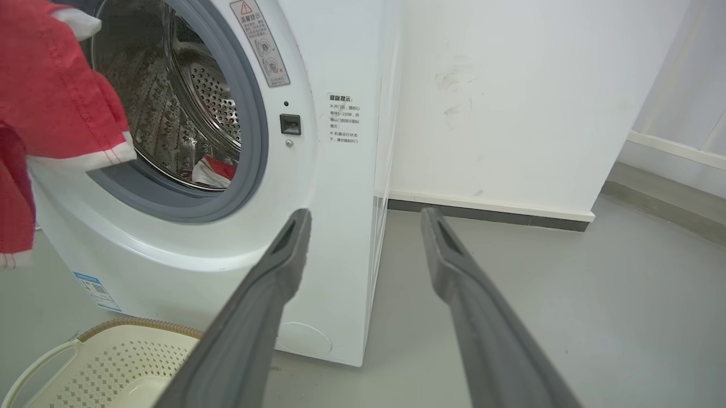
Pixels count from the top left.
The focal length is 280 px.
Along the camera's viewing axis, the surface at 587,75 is 70 centimetres out.
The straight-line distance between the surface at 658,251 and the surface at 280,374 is 117 centimetres.
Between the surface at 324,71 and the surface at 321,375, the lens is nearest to the surface at 324,71.
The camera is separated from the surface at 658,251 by 85 centimetres.
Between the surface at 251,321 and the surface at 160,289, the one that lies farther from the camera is the surface at 160,289.
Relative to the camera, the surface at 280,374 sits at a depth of 54 centimetres.
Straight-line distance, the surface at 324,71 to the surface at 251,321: 24 centimetres.
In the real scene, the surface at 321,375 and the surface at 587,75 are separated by 96 centimetres, point to point.
